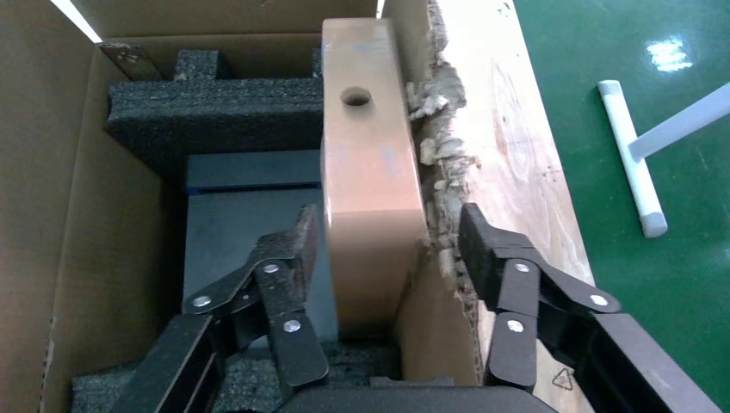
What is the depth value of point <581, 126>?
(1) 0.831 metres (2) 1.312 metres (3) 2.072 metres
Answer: 2
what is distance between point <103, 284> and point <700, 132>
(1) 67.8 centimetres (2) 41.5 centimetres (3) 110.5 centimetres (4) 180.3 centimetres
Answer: 4
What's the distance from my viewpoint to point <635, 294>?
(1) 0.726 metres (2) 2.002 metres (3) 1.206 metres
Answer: 3
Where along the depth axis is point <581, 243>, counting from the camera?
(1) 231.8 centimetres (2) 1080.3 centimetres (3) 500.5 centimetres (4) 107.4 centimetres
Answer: 4
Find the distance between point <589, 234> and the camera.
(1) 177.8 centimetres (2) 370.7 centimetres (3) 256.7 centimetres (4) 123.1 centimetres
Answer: 4
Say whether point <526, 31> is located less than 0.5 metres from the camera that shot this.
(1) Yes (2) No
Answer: 2
